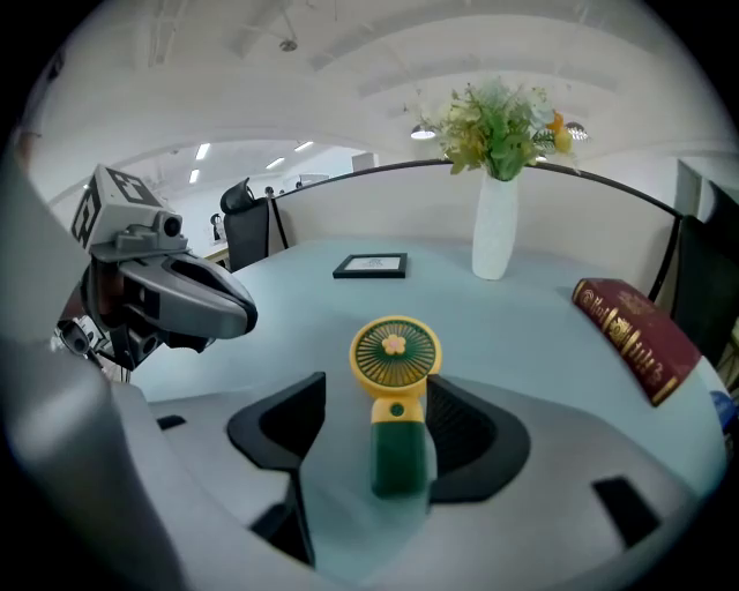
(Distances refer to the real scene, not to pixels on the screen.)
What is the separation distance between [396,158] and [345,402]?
5958 millimetres

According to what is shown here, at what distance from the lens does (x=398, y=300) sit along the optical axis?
275 mm

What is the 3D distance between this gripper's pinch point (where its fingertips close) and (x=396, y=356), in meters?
0.029

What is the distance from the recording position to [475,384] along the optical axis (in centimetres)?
14.1

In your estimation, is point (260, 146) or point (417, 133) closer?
point (417, 133)

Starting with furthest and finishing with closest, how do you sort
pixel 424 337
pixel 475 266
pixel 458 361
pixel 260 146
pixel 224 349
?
pixel 260 146, pixel 475 266, pixel 224 349, pixel 458 361, pixel 424 337

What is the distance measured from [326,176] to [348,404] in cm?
573.1

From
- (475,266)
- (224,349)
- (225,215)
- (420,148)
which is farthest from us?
(420,148)

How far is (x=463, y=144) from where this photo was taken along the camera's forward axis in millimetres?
188

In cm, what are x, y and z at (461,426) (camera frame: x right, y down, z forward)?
(3.9, 6.1, 6.1)

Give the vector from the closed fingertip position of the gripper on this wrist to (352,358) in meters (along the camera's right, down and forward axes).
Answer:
(-0.009, -0.003, 0.017)

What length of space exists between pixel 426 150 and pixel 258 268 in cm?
608.2

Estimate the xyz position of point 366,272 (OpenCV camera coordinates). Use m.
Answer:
(-0.016, -0.038, 0.351)

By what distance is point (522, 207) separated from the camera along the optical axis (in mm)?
378

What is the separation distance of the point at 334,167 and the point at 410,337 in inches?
227.47

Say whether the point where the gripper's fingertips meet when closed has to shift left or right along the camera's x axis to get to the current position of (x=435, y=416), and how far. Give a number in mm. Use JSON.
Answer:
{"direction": "right", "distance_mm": 41}

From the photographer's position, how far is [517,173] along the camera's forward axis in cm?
18.9

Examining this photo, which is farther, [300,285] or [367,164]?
[367,164]

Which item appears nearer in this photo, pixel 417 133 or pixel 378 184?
pixel 378 184

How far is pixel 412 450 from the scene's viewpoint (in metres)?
0.087

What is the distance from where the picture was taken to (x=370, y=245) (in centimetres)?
56.5

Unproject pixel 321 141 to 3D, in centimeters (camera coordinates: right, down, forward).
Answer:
(-113.0, -321.4, 294.2)

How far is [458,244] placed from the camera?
49.1cm

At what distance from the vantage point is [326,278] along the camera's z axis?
37.4cm

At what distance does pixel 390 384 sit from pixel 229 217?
1.407 meters

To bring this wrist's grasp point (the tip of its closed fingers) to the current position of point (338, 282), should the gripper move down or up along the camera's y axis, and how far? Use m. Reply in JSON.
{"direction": "up", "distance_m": 0.072}

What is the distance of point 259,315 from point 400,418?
0.948ft
